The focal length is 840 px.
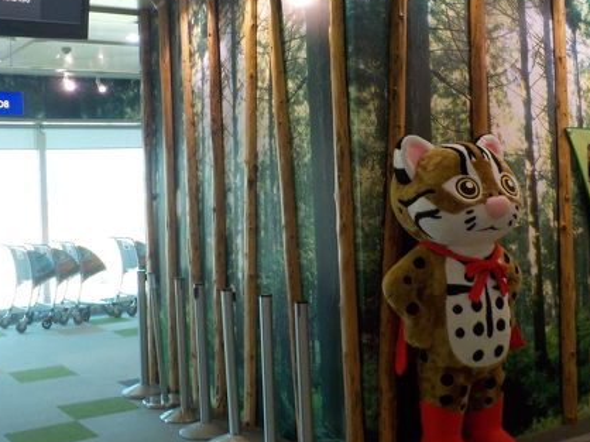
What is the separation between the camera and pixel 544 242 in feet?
16.7

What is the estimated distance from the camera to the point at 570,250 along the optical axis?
5142 millimetres

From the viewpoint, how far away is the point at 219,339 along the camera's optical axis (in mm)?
5658

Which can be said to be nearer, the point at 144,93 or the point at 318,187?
the point at 318,187

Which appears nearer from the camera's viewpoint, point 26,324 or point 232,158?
point 232,158

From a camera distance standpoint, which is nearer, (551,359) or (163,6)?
(551,359)

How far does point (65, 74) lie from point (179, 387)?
4913 millimetres

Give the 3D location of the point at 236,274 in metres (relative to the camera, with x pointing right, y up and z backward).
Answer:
(-0.39, -0.35, -5.59)

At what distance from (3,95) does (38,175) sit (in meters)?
1.11

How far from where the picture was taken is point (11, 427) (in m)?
5.80

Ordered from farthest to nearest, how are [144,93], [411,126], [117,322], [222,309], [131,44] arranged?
[117,322] > [131,44] > [144,93] > [222,309] > [411,126]

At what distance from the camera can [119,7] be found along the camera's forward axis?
21.0 ft

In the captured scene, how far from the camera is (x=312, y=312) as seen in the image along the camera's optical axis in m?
4.80

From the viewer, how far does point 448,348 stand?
421cm

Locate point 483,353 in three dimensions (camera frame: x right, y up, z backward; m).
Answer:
(0.95, -0.66, -4.23)

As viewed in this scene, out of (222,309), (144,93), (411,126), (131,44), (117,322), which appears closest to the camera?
(411,126)

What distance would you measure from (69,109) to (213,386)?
5739mm

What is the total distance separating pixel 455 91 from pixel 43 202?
7.15 m

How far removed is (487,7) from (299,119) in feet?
4.19

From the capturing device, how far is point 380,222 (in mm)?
4473

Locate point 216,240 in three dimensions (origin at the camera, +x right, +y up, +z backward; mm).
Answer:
(-521, -130, -5596)

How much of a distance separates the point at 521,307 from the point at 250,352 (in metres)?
1.69

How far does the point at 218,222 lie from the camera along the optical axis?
560 centimetres
